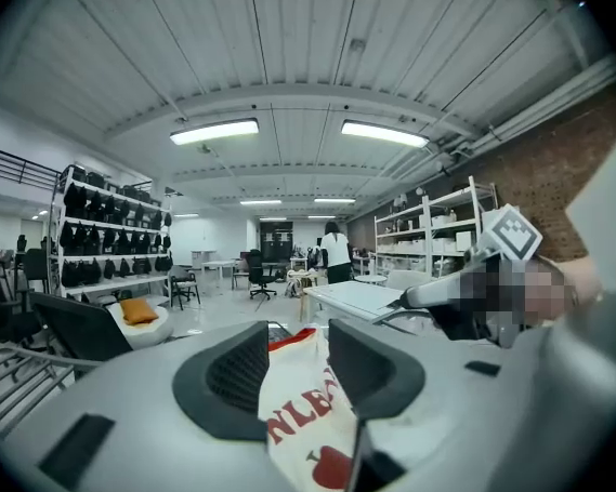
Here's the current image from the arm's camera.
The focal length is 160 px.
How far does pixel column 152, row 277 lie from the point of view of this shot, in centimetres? roughly 211.4cm
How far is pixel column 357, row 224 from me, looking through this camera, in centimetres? roughly 551.4cm
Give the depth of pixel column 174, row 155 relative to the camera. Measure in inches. roughly 90.3in
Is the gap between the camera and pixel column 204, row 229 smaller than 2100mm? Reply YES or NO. NO
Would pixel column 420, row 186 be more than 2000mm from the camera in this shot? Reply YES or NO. YES
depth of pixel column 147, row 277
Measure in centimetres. roughly 203.3cm
